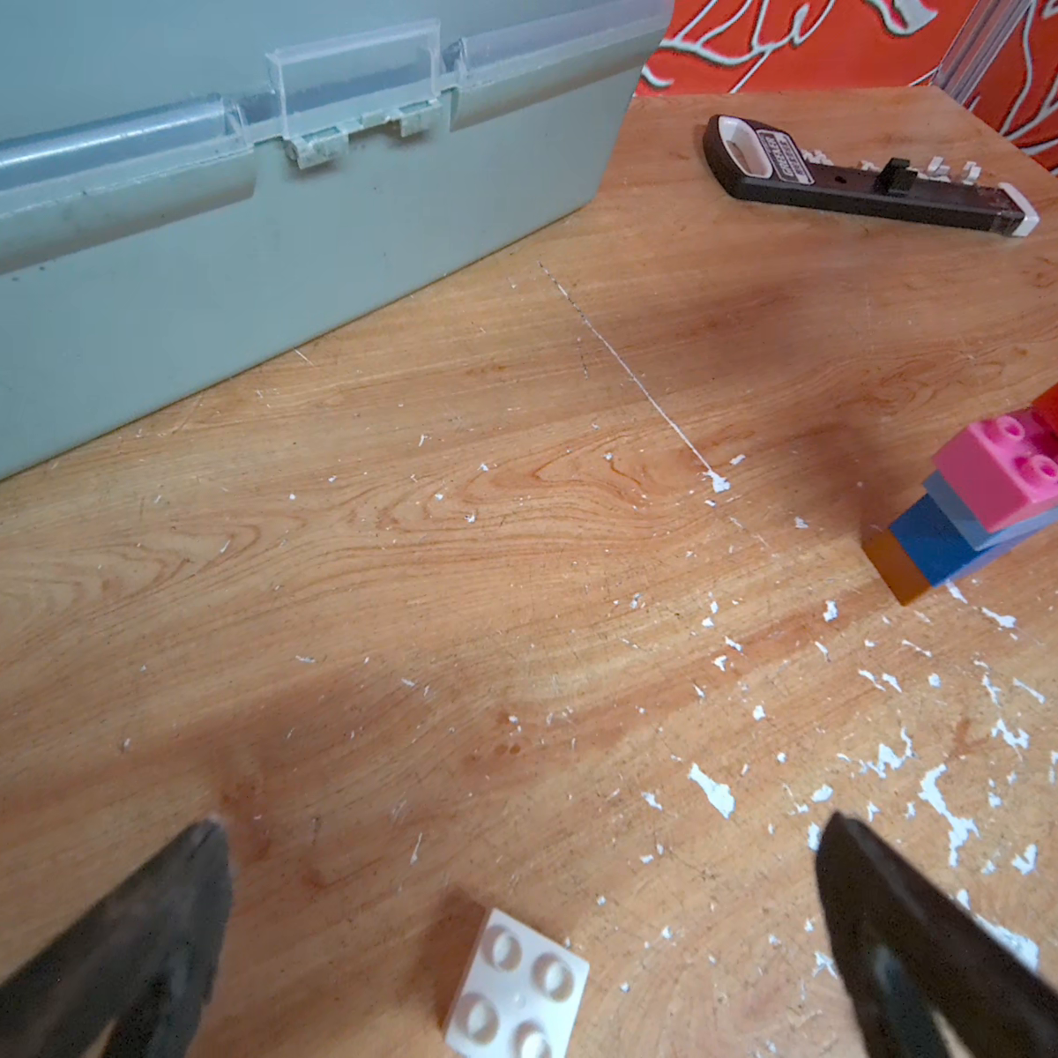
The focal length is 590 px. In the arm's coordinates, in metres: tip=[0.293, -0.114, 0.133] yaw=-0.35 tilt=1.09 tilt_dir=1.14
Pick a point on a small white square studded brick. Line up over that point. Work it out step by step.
Small white square studded brick: at (517, 984)
Going straight down, the gripper lands at: (463, 905)
Gap right in the image ≈ 0.014 m
Gap up in the image ≈ -0.018 m
Image right, in the arm's axes = (cos(yaw), sin(yaw)) = (cos(-0.35), sin(-0.35)) = (0.939, -0.343)
Image up, in the arm's axes = (-sin(yaw), cos(yaw)) = (0.343, 0.939)
Move = gap right × image right + gap up × image up = 0.014 × (0.939, -0.343) + (-0.018) × (0.343, 0.939) = (0.007, -0.022) m
New position = tip + move = (0.293, -0.114) + (0.007, -0.022) = (0.300, -0.136) m
Distance to move = √(0.007² + (-0.022)²) = 0.023 m
Lined up before the move (within 0.02 m)? 0.023 ≥ 0.02, so no
